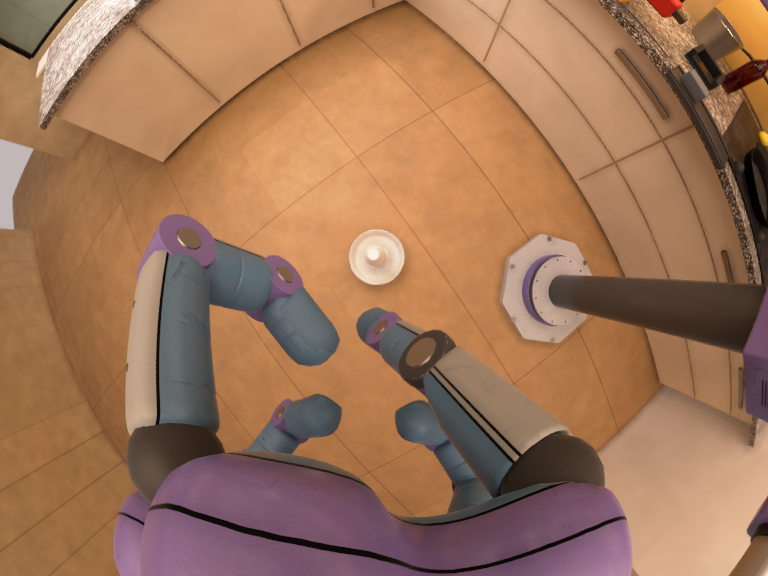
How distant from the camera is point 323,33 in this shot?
4.015 ft

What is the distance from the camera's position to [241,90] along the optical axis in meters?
1.30

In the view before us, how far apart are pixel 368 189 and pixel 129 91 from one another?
126.7 cm

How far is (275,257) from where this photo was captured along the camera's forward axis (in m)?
0.11

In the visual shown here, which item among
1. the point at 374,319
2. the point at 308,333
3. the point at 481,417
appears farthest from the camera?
the point at 374,319

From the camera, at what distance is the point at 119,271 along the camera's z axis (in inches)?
54.73

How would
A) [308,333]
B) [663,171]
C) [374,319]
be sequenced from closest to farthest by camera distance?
[308,333] < [374,319] < [663,171]

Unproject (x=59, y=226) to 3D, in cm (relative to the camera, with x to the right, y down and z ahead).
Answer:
(-279.2, -52.9, 140.2)

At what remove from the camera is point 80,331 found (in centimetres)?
143.8

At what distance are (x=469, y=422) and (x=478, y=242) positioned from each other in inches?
52.63

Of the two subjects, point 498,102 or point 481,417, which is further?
point 498,102

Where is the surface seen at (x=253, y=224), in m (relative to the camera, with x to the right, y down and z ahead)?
(-0.642, -0.312, 1.342)

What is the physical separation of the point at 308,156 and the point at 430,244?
0.73 metres

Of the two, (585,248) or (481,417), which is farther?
(585,248)

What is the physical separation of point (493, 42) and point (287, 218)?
1.35 meters

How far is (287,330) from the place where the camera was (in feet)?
0.34

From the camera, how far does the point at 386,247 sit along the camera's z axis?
4.323 feet

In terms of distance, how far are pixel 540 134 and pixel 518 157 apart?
0.22 metres

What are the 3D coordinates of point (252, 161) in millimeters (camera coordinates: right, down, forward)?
(-674, -648, 1324)

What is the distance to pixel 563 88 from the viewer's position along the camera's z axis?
0.90 m

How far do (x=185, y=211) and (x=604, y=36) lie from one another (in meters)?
2.05

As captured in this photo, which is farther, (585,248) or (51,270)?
(51,270)

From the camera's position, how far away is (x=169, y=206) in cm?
135.3
